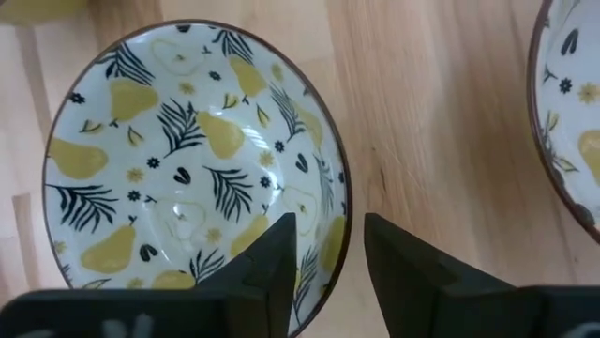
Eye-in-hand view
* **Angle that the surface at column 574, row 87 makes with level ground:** 26 deg
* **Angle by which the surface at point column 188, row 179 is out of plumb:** 74 deg
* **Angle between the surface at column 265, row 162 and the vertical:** 79 deg
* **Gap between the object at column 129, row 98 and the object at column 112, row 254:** 1.7 in
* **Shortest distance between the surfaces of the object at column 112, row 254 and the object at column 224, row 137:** 1.9 in
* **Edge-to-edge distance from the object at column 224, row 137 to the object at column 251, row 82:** 0.7 in
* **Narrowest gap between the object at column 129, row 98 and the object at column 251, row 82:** 1.4 in
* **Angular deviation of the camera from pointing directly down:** 14 deg
